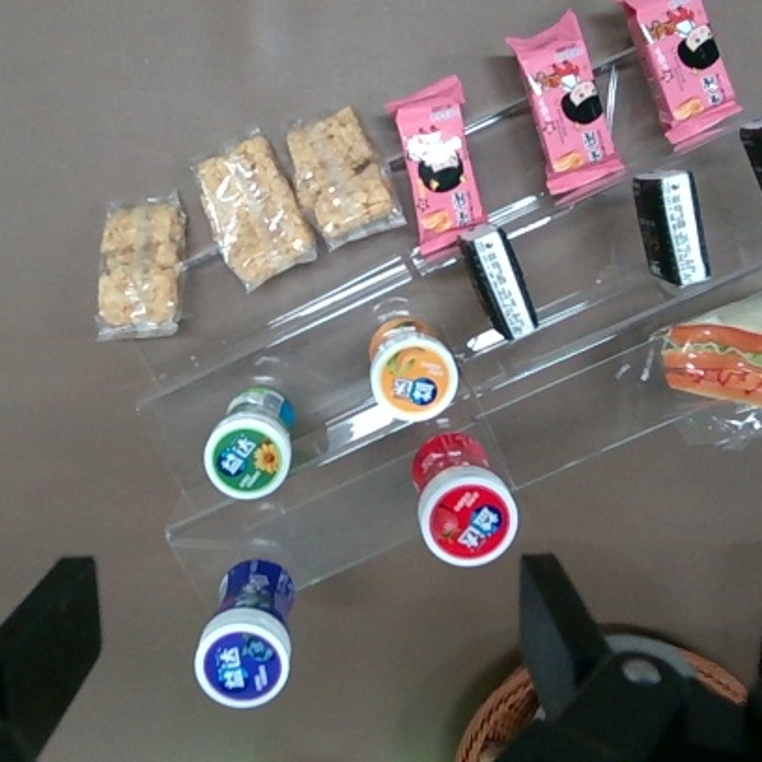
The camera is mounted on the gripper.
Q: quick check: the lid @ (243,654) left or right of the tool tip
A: left
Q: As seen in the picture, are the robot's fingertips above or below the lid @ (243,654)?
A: above
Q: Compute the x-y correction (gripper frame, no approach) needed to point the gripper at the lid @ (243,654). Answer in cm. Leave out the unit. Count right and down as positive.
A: [-5.9, 17.4]
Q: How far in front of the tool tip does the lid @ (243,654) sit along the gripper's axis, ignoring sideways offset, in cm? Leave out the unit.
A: 23.6
